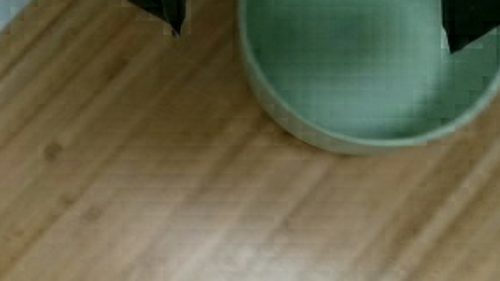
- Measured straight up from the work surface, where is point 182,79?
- 1.7 centimetres
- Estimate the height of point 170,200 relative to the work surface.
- 1.7 centimetres
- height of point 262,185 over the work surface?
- 1.7 centimetres
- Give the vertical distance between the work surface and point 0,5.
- 0.0 centimetres
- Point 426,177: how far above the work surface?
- 1.8 centimetres
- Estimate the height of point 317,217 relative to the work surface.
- 1.8 centimetres
